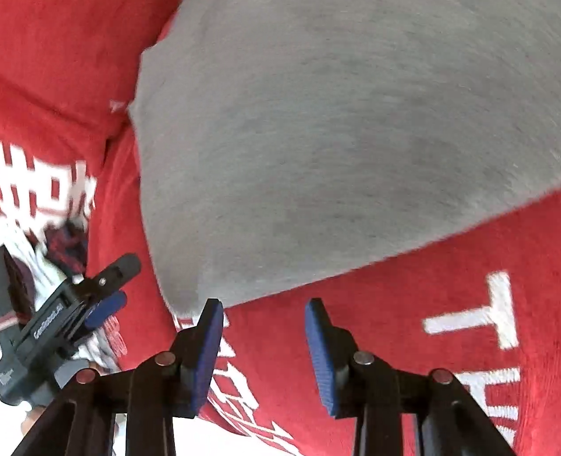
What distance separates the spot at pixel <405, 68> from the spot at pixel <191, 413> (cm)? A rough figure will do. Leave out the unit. 15
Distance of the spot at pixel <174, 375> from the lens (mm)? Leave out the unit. 70
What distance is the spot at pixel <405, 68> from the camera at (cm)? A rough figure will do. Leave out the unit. 9
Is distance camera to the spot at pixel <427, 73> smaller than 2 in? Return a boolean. false
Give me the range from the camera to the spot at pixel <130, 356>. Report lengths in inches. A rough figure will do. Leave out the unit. 17
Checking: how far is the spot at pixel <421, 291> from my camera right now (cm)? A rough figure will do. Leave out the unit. 10
